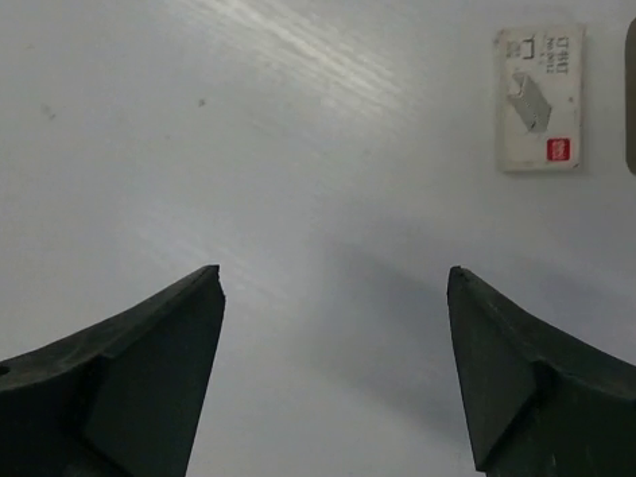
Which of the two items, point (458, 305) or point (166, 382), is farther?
point (458, 305)

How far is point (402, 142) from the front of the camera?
0.717 feet

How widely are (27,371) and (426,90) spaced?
0.18 meters

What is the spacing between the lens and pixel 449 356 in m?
0.23

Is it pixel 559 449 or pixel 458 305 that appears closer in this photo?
pixel 559 449

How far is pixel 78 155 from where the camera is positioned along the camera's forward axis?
254 mm

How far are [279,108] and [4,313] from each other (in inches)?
7.11

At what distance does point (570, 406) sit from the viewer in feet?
0.20

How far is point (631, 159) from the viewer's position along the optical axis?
195mm

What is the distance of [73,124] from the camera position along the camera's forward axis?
9.89 inches

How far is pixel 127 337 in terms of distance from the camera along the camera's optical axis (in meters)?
0.10

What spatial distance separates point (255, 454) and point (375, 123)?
0.559ft

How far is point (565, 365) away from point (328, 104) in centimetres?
16.6

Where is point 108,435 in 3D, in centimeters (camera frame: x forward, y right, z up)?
(8.5, -3.2, -3.0)

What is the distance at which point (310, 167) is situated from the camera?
230mm

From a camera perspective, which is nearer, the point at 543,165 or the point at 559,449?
the point at 559,449

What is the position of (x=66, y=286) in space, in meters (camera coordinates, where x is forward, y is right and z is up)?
(0.271, -0.124, -0.023)
